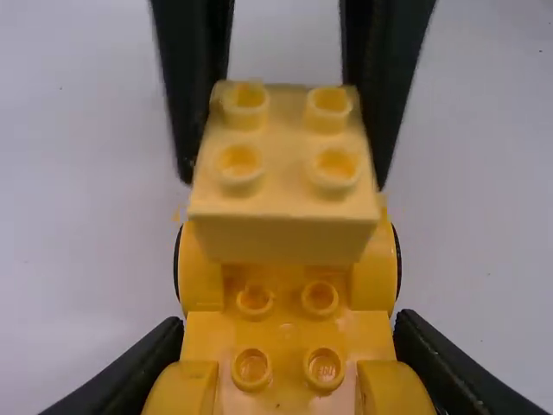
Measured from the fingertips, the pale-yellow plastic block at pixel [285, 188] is 5.2 centimeters away.
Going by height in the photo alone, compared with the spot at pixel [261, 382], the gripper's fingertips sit higher.
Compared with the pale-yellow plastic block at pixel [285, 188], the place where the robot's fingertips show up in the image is lower.
